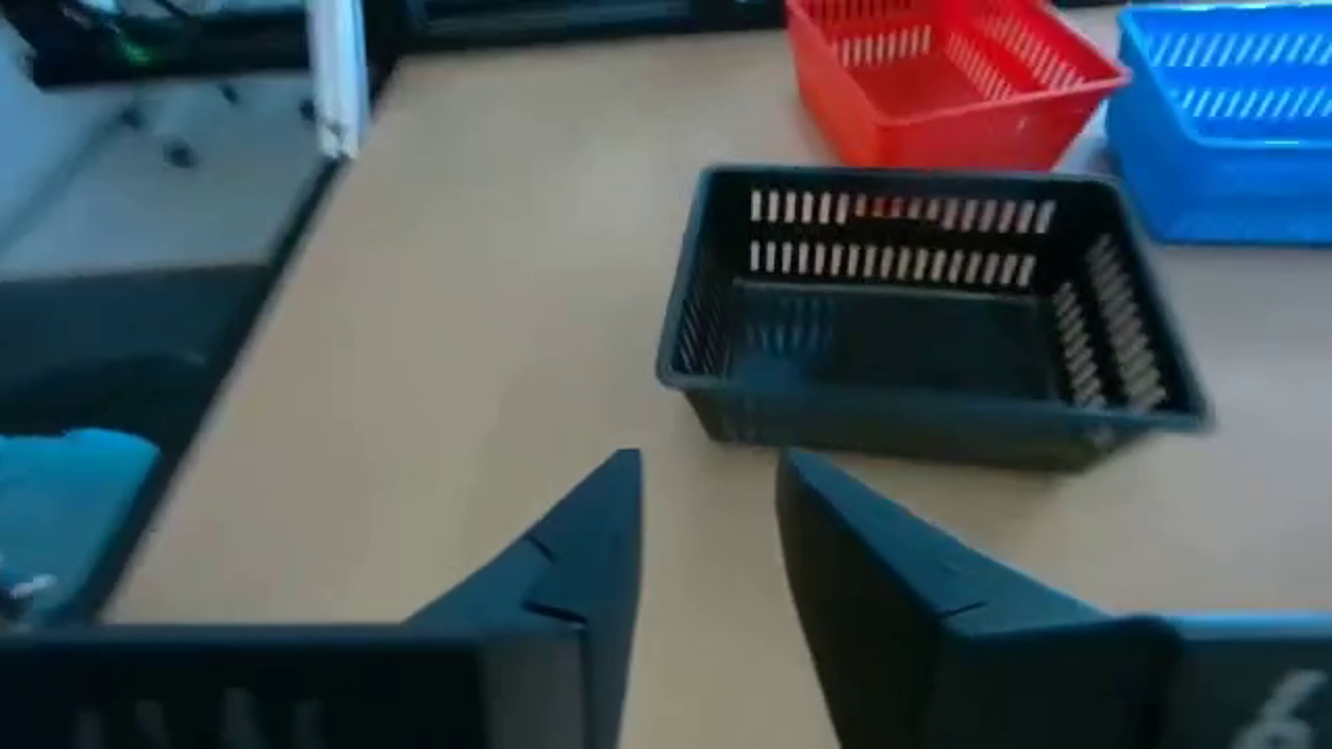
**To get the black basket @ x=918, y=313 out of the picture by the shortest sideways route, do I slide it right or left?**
Right.

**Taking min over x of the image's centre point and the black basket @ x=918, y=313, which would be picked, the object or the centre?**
The centre.

